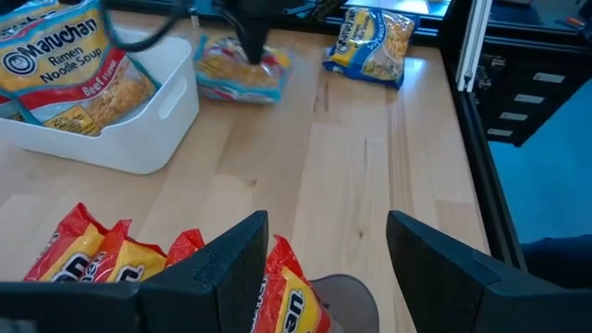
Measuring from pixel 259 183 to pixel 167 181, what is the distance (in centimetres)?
9.5

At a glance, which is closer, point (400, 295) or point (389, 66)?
point (400, 295)

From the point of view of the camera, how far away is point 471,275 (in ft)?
0.201

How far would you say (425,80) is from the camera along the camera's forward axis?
44.0cm

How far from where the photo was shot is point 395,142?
36.1 centimetres

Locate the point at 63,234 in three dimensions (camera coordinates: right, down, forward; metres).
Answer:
(-0.133, 0.037, 0.167)

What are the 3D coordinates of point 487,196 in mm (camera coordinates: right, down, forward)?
(201, 29, 317)

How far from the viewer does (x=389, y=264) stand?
0.893 feet

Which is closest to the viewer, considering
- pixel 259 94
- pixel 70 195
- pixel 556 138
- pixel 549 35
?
pixel 70 195

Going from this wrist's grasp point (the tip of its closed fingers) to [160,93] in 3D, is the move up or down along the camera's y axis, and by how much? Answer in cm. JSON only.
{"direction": "up", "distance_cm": 9.0}

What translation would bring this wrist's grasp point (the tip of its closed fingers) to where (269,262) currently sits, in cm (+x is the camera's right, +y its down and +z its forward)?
(-2.6, 3.2, 5.5)

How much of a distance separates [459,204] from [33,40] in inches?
17.52

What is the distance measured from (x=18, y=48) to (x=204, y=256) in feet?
1.084

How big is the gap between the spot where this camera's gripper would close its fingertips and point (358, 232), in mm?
190

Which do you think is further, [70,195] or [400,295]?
[70,195]

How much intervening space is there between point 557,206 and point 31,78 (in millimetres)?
1792

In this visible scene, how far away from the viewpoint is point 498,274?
0.062 metres

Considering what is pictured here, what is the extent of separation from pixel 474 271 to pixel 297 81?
0.388 meters

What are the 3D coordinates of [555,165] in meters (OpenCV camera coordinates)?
(1.293, -0.023, 1.491)

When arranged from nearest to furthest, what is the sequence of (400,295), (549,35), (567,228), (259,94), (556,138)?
1. (400,295)
2. (259,94)
3. (549,35)
4. (567,228)
5. (556,138)

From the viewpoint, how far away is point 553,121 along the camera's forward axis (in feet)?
5.542

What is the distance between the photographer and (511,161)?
1.483 meters

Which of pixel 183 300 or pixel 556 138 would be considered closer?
pixel 183 300

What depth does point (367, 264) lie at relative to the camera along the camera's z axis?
0.271 metres

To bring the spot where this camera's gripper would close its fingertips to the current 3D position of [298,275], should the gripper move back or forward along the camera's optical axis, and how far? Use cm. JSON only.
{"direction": "forward", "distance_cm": 6.5}

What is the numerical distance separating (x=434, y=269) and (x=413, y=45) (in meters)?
0.507

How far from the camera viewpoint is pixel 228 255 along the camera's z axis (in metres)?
0.070
